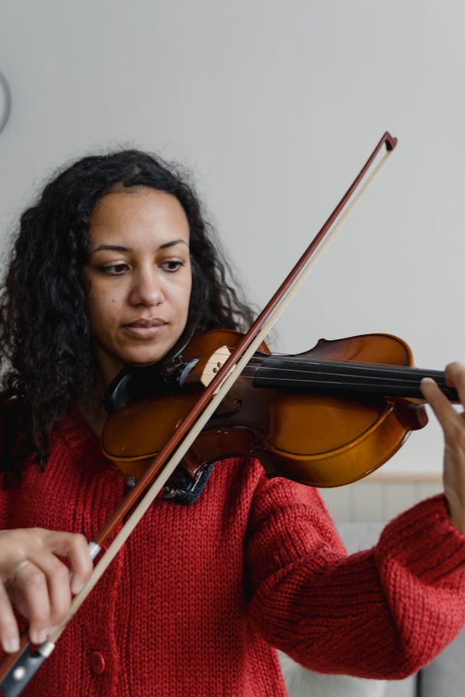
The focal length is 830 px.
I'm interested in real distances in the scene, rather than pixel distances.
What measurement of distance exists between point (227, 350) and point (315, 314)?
127cm

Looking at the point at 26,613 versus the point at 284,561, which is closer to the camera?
the point at 26,613

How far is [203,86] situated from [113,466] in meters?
1.64

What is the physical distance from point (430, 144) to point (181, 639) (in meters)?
1.65

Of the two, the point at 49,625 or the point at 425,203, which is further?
the point at 425,203

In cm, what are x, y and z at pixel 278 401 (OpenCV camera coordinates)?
(5, 6, 96)

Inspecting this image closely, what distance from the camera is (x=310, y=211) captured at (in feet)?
7.59

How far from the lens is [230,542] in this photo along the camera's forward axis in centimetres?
97

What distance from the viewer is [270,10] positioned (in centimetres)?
231

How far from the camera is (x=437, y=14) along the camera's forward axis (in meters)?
2.19

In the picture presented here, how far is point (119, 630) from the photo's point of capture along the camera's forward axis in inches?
38.2

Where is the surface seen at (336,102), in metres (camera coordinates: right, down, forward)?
(0.29, -0.68, 2.28)

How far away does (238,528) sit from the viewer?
3.19 ft

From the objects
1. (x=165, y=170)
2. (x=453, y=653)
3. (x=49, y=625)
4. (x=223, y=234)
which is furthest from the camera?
(x=223, y=234)

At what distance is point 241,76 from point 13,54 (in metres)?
0.73

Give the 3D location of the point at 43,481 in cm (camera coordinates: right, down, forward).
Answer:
(-23, 16, 103)

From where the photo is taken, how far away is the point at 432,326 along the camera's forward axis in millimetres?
2242

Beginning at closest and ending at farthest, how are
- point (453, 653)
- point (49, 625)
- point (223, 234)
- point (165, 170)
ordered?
point (49, 625) < point (165, 170) < point (453, 653) < point (223, 234)

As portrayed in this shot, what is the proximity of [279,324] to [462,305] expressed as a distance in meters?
0.51

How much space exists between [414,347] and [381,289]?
0.18 metres

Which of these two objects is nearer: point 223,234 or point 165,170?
point 165,170

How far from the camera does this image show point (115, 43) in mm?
2456

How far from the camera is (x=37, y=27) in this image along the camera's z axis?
99.0 inches
